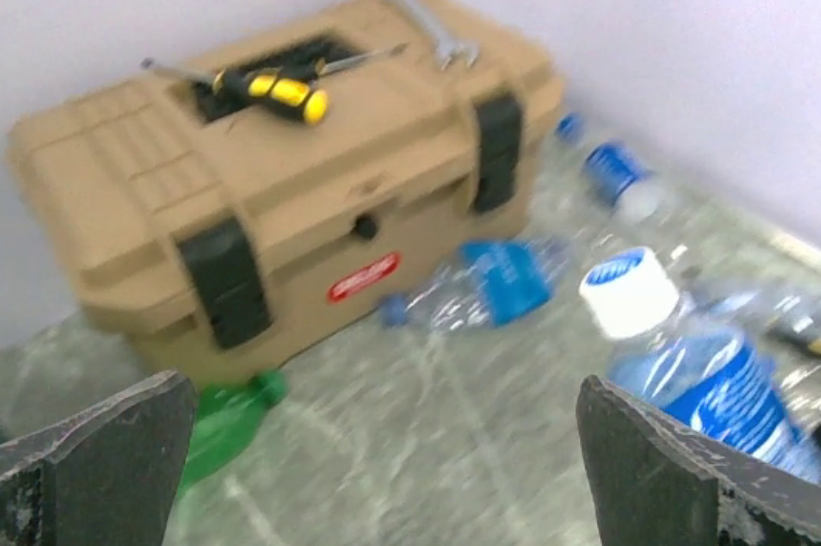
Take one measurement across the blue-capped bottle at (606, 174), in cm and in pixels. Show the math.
True size: about 5.4 cm
Edge pixels: (594, 187), (630, 151)
Apparent size = sqrt((630 - 594)^2 + (187 - 151)^2) = 51 px
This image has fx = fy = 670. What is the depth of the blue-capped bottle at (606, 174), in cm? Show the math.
Depth = focal length * true size / apparent size = 670 * 5.4 / 51 = 70.9 cm
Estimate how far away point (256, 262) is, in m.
0.484
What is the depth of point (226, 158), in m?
0.495
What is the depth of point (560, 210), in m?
0.761
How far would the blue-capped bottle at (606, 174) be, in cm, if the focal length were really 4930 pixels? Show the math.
Depth = focal length * true size / apparent size = 4930 * 5.4 / 51 = 522.0 cm
